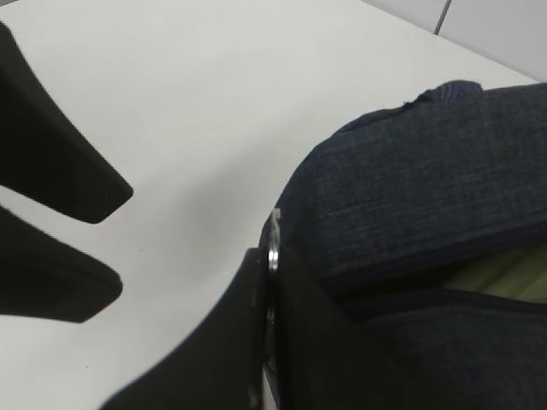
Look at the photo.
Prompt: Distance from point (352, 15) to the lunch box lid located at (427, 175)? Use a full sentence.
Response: The segment joining the lunch box lid located at (427, 175) and point (352, 15) has a length of 455 mm.

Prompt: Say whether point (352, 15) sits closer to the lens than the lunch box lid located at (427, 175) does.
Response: no

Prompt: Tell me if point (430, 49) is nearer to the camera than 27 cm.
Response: no

